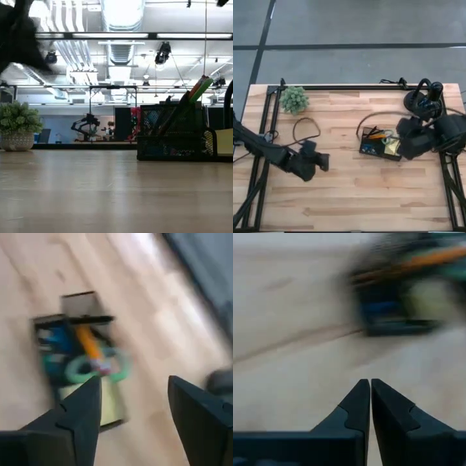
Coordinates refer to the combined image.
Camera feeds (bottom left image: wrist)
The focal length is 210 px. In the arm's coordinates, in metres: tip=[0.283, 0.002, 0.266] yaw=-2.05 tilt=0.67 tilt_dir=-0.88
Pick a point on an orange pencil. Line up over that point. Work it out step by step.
Orange pencil: pixel (86, 344)
Where the gripper would land: (78, 396)
Offset right in the image ≈ -0.003 m
Offset up in the image ≈ 0.067 m
Image right, in the arm's axes = (cos(yaw), sin(yaw)) = (cos(-2.05), sin(-2.05)) = (-0.461, -0.887)
Image up, in the arm's axes = (-sin(yaw), cos(yaw)) = (0.887, -0.461)
Move = offset right · image right + offset up · image up = -0.003 · (-0.461, -0.887) + 0.067 · (0.887, -0.461) = (0.061, -0.028) m
New position = tip + move = (0.283, 0.002) + (0.061, -0.028) = (0.344, -0.026) m
Distance to move = √(0.061² + (-0.028)²) = 0.067 m
Lined up already (within 0.02 m)? 0.067 ≥ 0.02, so no
